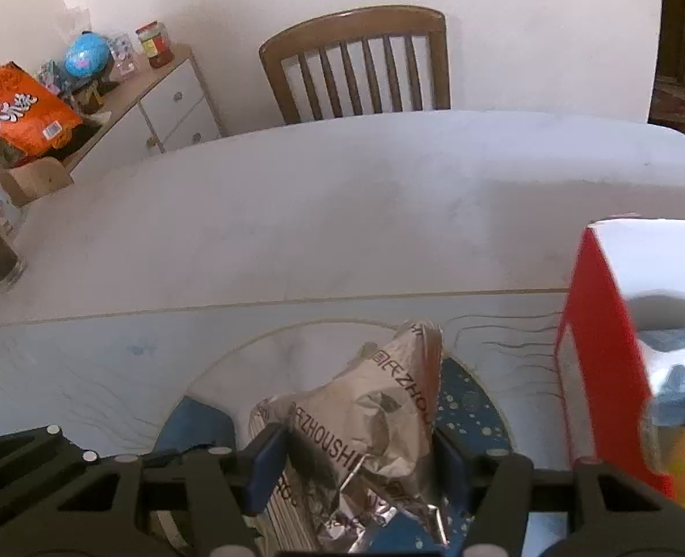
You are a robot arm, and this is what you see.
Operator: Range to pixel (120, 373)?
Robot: The camera is 29.7 centimeters from pixel (120, 373).
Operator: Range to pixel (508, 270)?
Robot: The camera is 28.6 centimeters from pixel (508, 270).
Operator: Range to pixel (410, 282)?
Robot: The camera is 29.7 centimeters from pixel (410, 282).
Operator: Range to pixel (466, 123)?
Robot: The camera is 43.8 centimeters from pixel (466, 123).
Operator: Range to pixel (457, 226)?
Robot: The camera is 32.7 centimeters from pixel (457, 226).
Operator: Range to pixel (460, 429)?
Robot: The camera is 21.5 centimeters from pixel (460, 429).
